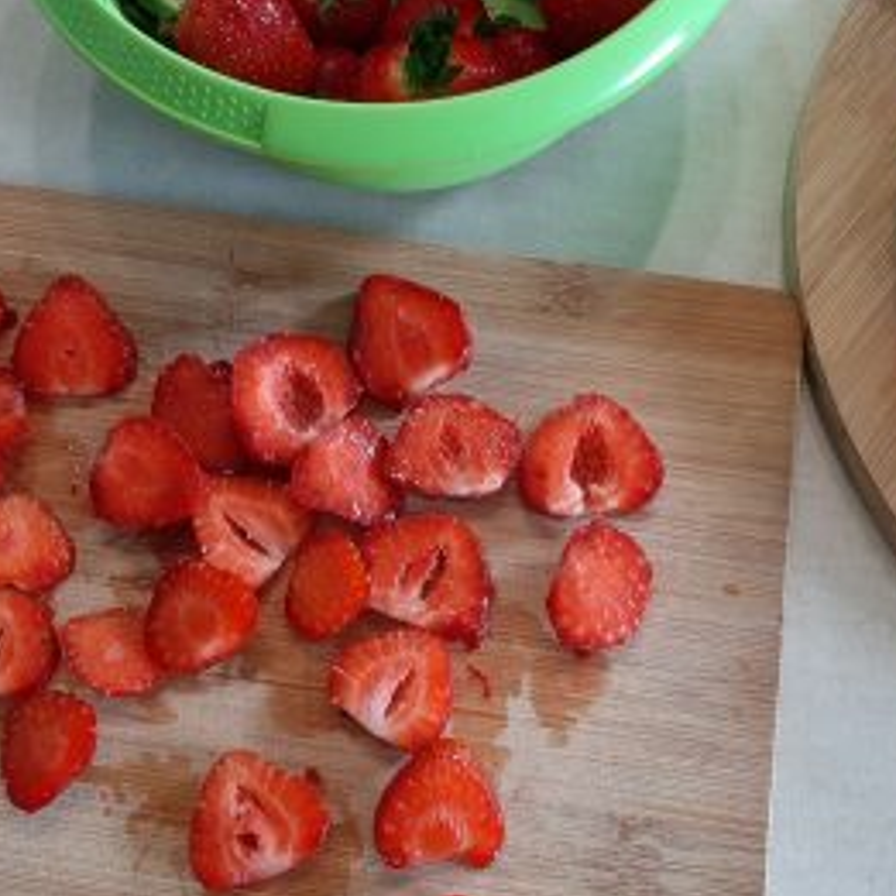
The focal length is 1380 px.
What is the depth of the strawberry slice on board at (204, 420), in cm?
38.8
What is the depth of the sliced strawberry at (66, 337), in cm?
39.2
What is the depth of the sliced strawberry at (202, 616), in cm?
36.3
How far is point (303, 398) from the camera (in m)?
0.387
